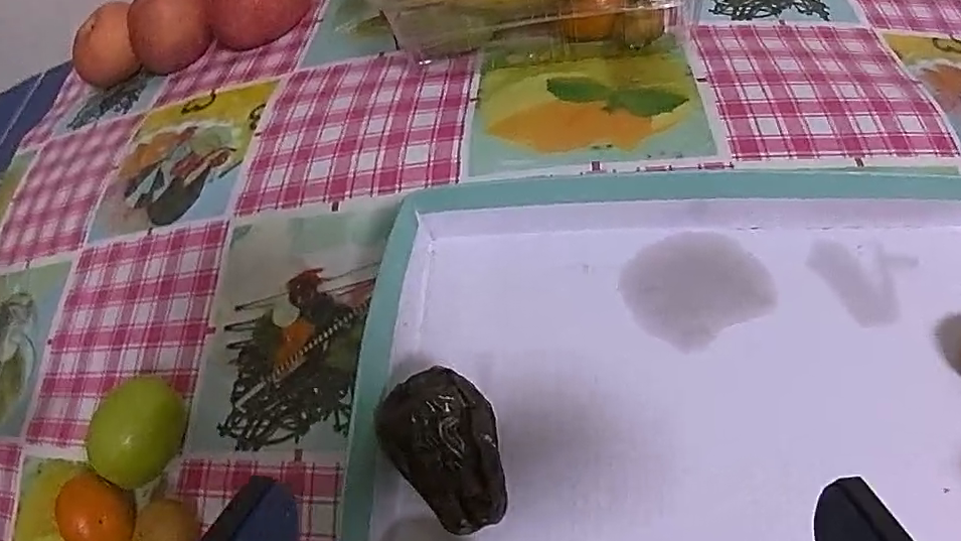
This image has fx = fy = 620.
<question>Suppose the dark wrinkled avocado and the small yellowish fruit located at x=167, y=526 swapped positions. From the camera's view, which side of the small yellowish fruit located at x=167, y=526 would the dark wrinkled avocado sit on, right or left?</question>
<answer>Left</answer>
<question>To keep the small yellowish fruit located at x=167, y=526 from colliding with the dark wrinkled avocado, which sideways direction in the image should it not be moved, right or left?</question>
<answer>Right</answer>
